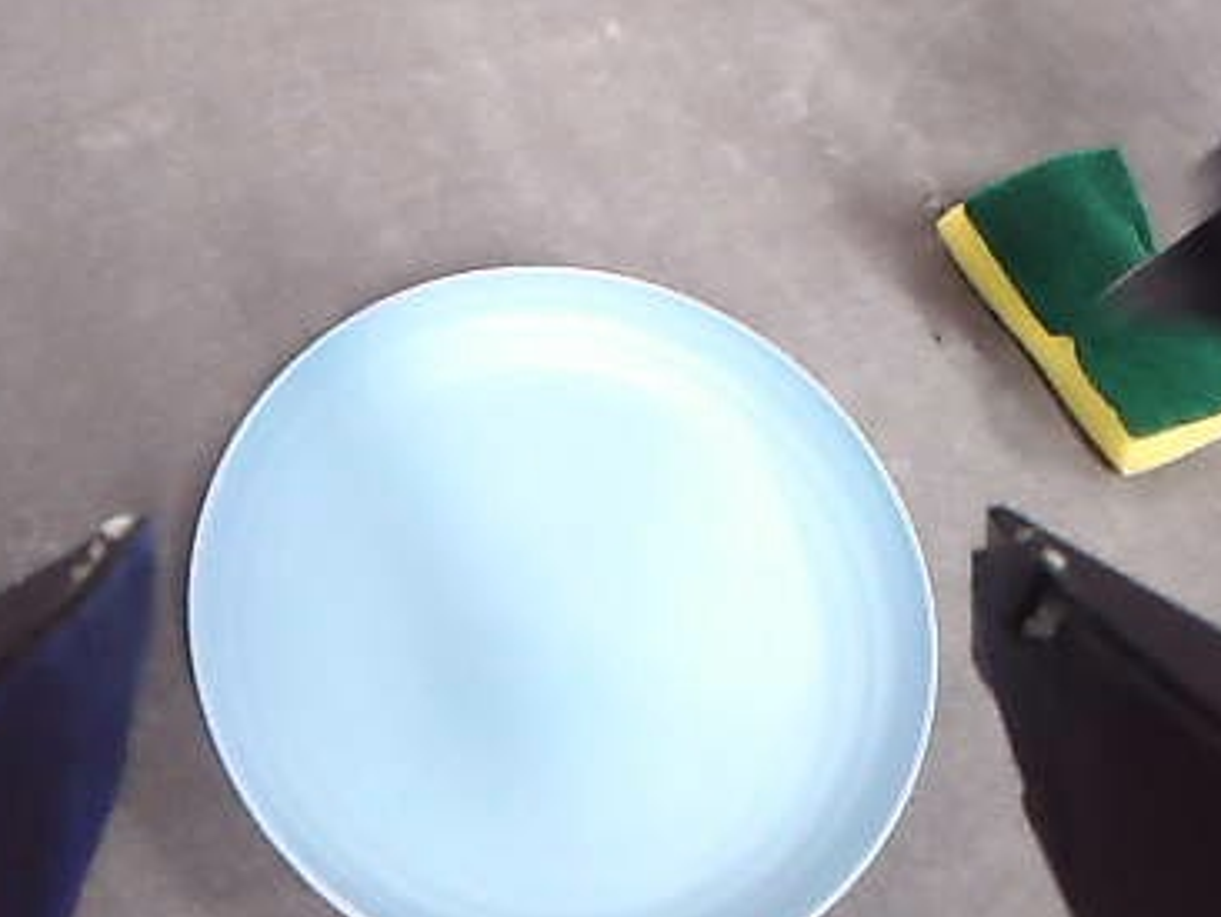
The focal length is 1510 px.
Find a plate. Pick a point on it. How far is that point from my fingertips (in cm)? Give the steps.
Where the fingertips would meet: at (565, 565), depth ≈ 13.3 cm
Plate: at (565, 618), depth ≈ 42.1 cm
Forward = object depth − fingertip depth = 42.1 − 13.3 = 28.8 cm
Right of the fingertips ≈ 0.0 cm
Down from the fingertips ≈ 7.3 cm
Distance = √(forward² + right² + down²) = √(28.8² + 0.0² + 7.3²) = 29.7 cm
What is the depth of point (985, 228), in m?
0.507
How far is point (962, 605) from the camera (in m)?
0.453
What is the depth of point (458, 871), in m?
0.376
